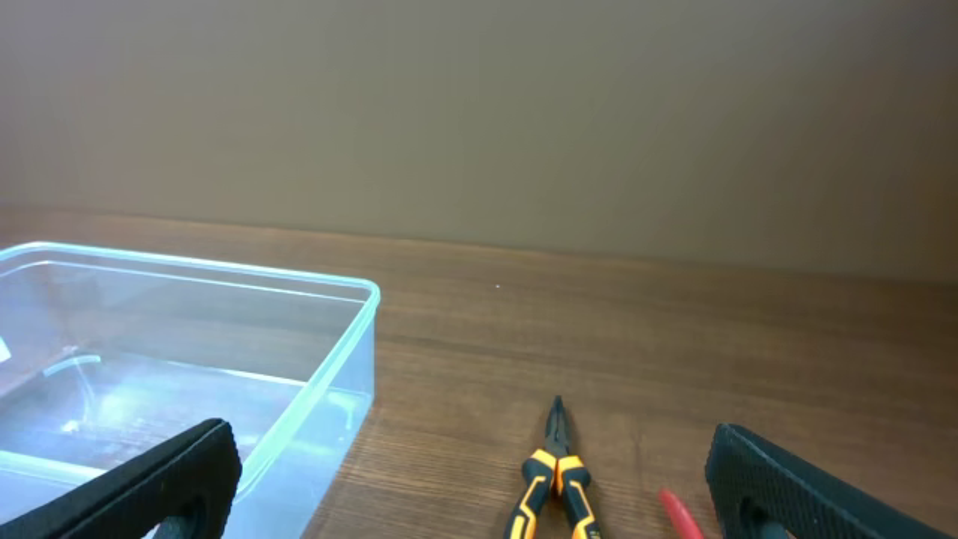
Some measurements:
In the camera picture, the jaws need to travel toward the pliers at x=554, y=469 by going down.
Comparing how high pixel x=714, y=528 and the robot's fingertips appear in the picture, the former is lower.
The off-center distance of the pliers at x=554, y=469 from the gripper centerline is 5.0 cm to the right.
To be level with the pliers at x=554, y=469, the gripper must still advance 15.6 cm.
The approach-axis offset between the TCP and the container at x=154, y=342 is 26.1 cm.
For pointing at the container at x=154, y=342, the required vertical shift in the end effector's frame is down.
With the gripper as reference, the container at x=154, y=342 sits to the left.
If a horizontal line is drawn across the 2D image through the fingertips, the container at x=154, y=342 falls above it.
